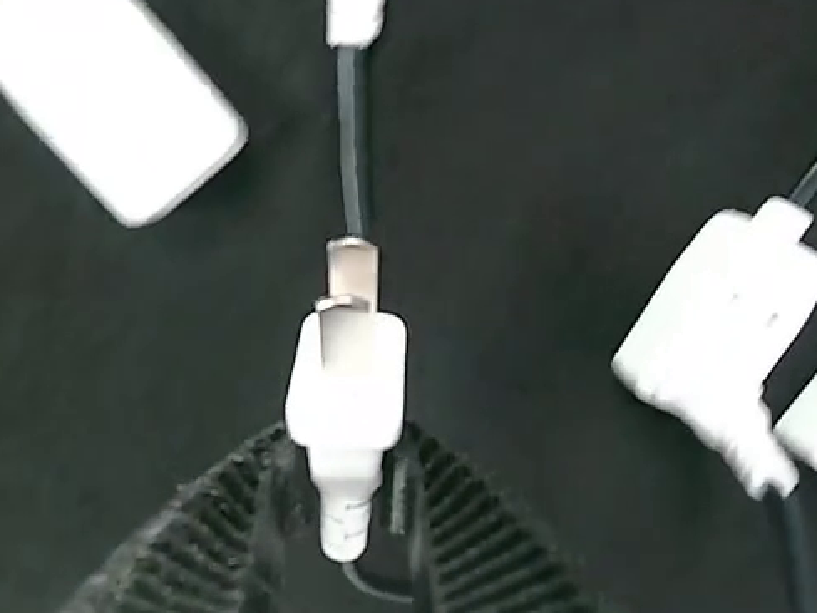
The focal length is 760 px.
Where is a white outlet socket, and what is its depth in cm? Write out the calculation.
Location: (104, 82)
Edge pixels: (36, 132), (158, 21)
Span in the image = √((158 − 36)² + (132 − 21)²) = 165 px
Physical span ≈ 3.4 cm
Depth = focal length × physical span ÷ span in the image = 760 × 3.4 ÷ 165 = 15.7 cm
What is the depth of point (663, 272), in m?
0.203
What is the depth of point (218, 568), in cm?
9.4
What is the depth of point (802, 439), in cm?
20.6
